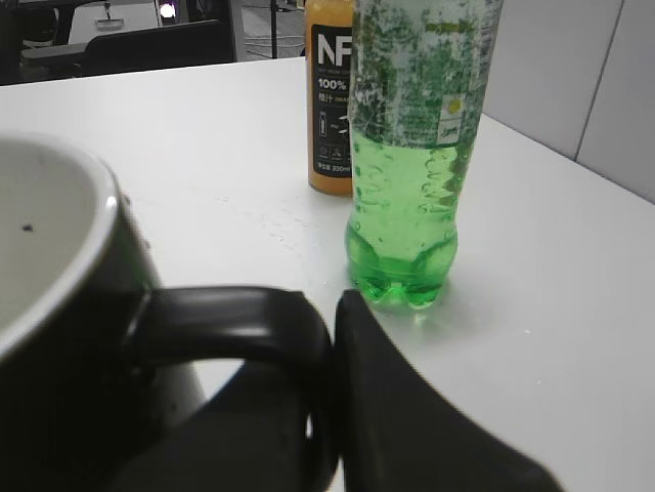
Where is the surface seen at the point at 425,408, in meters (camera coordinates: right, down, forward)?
(0.014, 0.026, 0.073)

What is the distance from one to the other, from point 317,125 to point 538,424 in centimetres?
22.2

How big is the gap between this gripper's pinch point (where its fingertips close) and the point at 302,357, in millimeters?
36

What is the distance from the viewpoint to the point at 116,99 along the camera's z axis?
21.53 inches

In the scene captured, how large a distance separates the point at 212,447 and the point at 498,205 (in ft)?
1.001

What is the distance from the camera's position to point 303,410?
2.98 inches

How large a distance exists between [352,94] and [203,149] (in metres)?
0.244

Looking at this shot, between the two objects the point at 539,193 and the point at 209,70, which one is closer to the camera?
the point at 539,193

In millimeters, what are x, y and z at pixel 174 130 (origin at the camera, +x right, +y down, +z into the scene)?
(-144, -90, 468)

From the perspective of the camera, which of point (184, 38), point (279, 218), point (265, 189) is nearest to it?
point (279, 218)

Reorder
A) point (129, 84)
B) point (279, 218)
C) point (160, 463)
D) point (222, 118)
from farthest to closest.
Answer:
1. point (129, 84)
2. point (222, 118)
3. point (279, 218)
4. point (160, 463)

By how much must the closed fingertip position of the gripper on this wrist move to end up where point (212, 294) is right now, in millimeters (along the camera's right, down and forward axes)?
(-18, -14, -39)

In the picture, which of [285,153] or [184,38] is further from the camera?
[184,38]

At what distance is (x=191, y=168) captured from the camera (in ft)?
1.310

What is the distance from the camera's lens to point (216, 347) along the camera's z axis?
7.4 centimetres

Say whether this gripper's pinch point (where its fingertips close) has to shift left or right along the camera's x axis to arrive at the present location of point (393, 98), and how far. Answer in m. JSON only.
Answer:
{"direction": "right", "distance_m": 0.026}

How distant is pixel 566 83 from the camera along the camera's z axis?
39.9cm

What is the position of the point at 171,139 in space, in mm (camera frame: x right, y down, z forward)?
(-141, -78, 449)

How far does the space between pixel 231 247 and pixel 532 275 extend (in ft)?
0.566

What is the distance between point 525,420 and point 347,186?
0.198 meters

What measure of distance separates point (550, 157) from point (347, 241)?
226 millimetres

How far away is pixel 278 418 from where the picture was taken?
7.1 centimetres

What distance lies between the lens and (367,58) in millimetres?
198

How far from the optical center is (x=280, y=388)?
79mm

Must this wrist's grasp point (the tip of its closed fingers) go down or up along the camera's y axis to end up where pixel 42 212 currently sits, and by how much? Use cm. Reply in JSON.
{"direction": "up", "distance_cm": 2.9}

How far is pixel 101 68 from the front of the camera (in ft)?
2.922

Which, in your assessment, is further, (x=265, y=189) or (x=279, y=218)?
(x=265, y=189)
